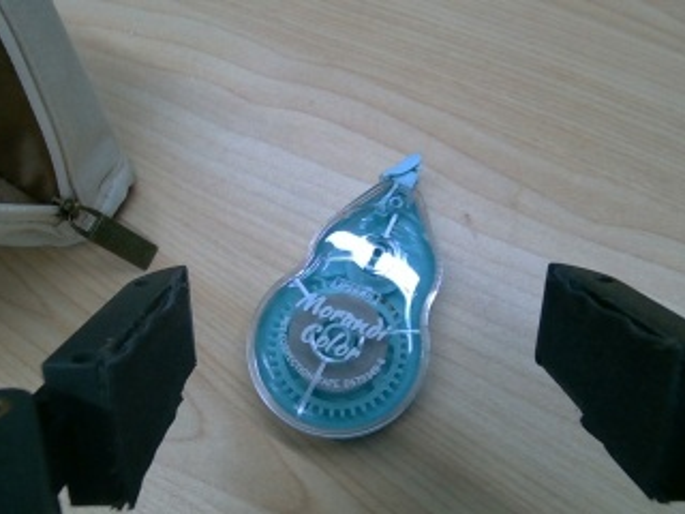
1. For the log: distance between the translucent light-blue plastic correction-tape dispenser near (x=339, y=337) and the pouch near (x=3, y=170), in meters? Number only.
0.104
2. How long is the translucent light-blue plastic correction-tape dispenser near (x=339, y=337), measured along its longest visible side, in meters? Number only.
0.069
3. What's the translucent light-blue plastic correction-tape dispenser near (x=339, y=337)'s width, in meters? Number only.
0.045
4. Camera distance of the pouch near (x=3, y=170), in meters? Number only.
0.128
